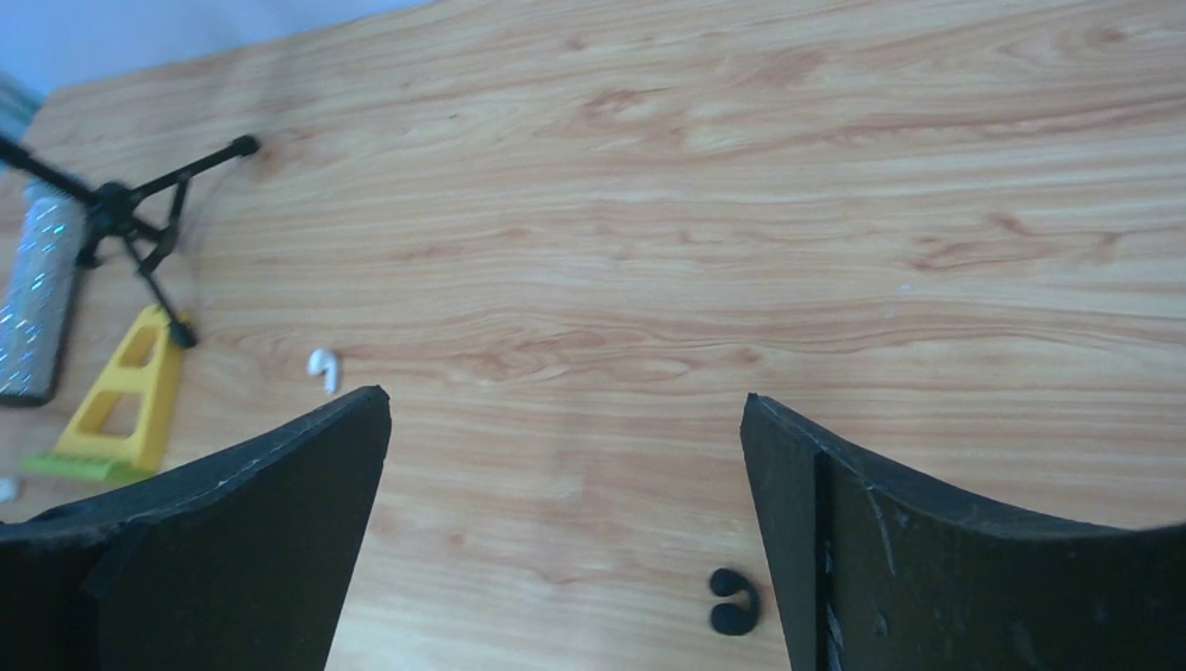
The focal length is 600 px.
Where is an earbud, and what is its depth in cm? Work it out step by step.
Location: (730, 618)
Edges: (734, 570), (736, 634)
Apparent size = √((736 − 734)² + (634 − 570)²) = 64 px
Actual size ≈ 2.6 cm
Depth = focal length × actual size ÷ apparent size = 600 × 2.6 ÷ 64 = 24.4 cm
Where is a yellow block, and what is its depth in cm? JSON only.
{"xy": [93, 455], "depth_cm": 41.9}
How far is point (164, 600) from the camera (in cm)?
7.2
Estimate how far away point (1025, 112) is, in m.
0.310
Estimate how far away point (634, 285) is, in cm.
34.8
